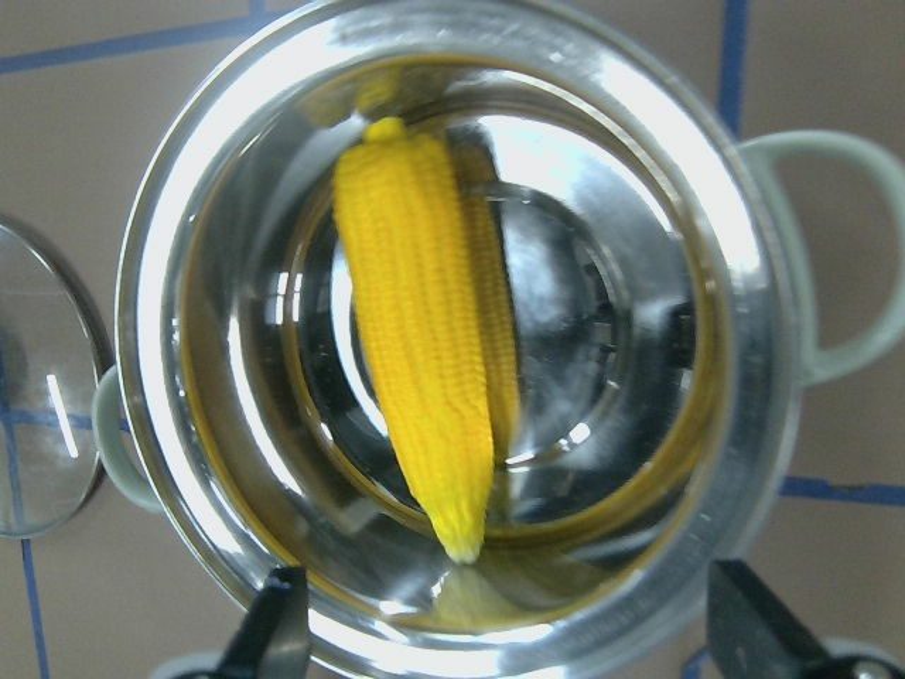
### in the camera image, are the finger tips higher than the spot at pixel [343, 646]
yes

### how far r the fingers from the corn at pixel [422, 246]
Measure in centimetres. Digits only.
14.4

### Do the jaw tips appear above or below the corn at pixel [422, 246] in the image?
below

